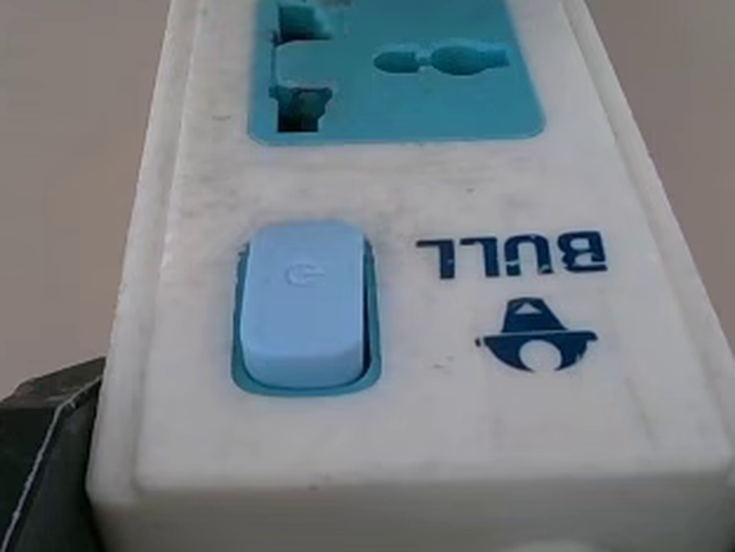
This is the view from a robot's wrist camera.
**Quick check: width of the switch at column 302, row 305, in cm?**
1.1 cm

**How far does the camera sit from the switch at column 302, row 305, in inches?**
3.2 in

